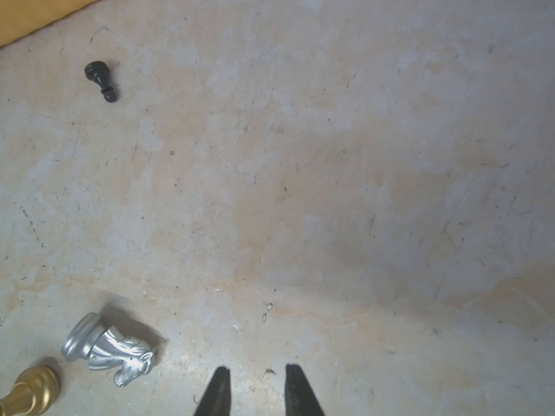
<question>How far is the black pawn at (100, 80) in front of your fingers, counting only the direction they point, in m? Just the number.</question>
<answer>0.145</answer>
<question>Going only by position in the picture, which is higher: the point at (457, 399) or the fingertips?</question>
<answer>the fingertips</answer>
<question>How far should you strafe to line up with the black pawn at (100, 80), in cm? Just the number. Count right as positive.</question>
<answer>-11.1</answer>
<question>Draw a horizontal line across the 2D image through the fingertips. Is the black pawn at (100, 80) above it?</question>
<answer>yes</answer>
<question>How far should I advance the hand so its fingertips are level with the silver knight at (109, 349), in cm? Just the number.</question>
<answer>5.5</answer>
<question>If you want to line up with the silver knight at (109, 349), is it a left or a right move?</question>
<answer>left</answer>
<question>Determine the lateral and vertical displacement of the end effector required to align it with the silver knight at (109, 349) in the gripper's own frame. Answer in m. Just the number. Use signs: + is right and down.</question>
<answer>(-0.092, 0.062)</answer>
